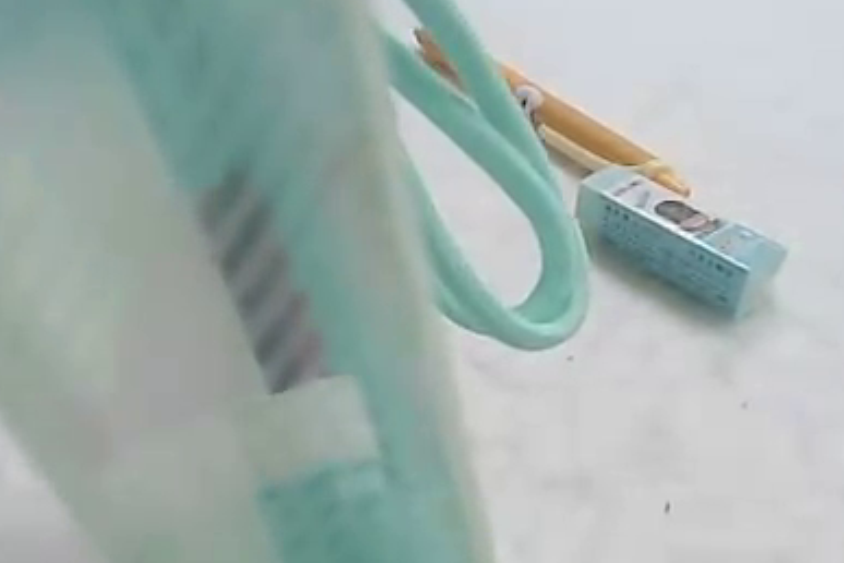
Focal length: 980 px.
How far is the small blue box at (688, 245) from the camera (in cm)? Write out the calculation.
Physical size ≈ 5.3 cm
Edge pixels: (581, 188), (764, 285)
Size in the image = √((764 - 581)² + (285 - 188)²) = 207 px
Depth = focal length · physical size / size in the image = 980 · 5.3 / 207 = 25.1 cm
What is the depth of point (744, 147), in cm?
27.3
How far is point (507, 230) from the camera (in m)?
0.274
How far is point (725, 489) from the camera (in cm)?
20.7
